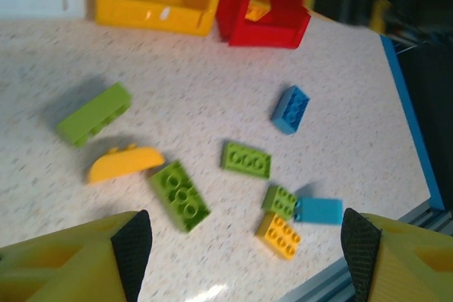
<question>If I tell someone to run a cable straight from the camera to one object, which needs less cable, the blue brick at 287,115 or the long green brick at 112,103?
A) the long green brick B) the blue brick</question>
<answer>A</answer>
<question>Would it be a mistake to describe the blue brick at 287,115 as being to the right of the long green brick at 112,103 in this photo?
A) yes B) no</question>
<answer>B</answer>
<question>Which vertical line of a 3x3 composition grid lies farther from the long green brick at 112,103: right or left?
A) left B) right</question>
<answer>B</answer>
